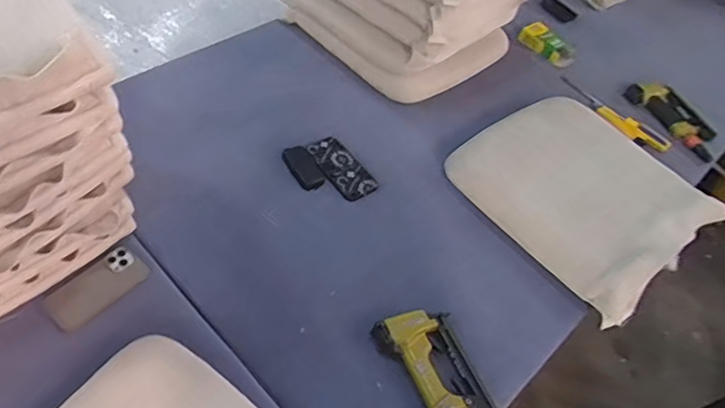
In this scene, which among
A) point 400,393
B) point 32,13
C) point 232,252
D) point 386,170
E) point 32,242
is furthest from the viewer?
point 386,170

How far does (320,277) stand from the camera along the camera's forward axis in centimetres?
105.9

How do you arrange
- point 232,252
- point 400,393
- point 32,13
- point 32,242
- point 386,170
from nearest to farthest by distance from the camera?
1. point 32,13
2. point 32,242
3. point 400,393
4. point 232,252
5. point 386,170

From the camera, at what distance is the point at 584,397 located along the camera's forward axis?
192.3 centimetres

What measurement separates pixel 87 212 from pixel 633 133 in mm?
1294

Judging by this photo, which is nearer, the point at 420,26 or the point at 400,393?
the point at 400,393

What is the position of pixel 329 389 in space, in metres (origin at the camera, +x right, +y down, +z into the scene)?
(-0.054, 0.299, 0.922)

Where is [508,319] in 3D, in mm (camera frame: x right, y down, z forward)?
(265, 211, 1088)

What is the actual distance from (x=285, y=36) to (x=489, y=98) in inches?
21.31

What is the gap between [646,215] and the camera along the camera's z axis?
1.26 metres

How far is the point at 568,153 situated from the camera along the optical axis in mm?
1327

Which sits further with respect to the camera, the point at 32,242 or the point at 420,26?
the point at 420,26

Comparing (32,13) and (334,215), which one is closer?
(32,13)

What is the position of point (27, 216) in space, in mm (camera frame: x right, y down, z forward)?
(-452, 17, 724)

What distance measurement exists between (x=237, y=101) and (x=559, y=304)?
82.9 centimetres

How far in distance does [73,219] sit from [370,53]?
2.720 feet

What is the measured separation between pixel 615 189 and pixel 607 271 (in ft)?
0.88

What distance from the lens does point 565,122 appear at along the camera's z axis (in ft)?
4.51

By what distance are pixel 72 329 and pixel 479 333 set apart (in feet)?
2.29

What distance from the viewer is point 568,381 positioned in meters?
1.93

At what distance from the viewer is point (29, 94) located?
0.56 m

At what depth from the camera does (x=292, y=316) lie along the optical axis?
1001 millimetres

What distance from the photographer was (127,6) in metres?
1.82
